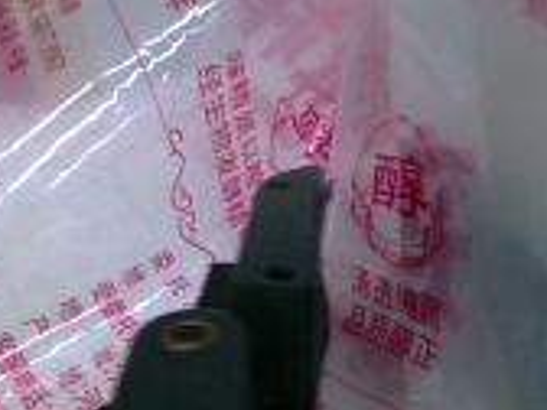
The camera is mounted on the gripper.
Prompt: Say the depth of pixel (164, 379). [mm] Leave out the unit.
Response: 68

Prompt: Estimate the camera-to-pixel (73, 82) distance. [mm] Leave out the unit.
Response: 152

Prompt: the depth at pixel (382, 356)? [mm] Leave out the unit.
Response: 91

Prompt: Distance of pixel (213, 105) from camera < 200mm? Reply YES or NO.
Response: YES.

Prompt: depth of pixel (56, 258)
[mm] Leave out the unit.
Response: 122

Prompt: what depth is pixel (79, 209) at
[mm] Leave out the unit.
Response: 127

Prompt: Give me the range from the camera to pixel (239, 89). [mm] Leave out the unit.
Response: 135

